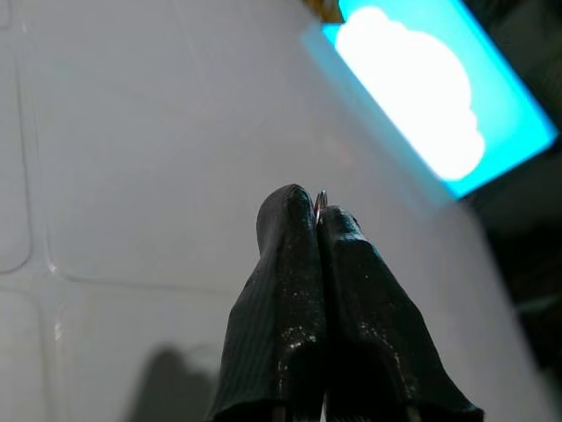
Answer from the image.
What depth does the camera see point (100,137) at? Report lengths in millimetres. 163 millimetres
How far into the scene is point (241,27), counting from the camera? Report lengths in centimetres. 37 centimetres
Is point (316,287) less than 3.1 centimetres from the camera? no
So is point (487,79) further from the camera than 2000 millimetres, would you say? no
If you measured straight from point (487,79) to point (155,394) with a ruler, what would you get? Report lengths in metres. 0.92 metres
